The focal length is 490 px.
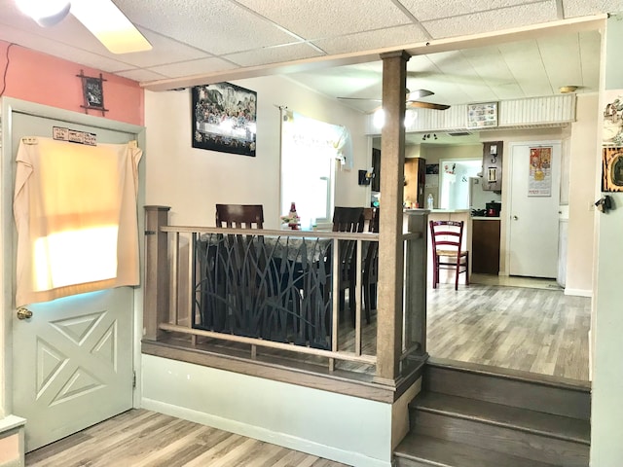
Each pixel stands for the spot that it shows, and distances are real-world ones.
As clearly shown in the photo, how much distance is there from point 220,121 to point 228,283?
1.78 meters

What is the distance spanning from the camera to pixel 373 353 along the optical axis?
333 cm

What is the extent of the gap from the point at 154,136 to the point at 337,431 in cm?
243

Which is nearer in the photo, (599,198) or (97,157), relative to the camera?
(599,198)

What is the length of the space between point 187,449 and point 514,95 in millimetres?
5279

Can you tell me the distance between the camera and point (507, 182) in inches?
282

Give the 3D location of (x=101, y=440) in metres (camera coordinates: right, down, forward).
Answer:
(-1.28, 1.26, 3.00)

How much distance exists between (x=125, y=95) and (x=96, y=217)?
2.91 feet

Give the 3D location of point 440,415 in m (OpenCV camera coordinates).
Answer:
(0.75, 1.06, 2.85)

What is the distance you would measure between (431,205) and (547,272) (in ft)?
10.2

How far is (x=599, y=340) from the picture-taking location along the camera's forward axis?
228 centimetres

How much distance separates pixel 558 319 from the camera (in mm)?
4562

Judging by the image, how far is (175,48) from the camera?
2.72 meters

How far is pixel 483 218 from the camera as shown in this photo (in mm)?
7648

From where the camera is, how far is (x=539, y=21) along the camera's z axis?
7.39 ft

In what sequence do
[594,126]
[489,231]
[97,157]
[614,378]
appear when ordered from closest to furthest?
[614,378] < [97,157] < [594,126] < [489,231]

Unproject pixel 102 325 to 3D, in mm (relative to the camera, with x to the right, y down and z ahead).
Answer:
(-1384, 610, 3262)

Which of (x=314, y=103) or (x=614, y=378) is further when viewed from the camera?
(x=314, y=103)

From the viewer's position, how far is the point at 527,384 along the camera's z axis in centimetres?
285

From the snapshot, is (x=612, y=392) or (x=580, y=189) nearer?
(x=612, y=392)

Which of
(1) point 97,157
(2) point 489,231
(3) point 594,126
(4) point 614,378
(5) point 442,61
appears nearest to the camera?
(4) point 614,378

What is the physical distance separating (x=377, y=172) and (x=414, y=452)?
5895 millimetres

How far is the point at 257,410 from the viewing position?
3.08 metres
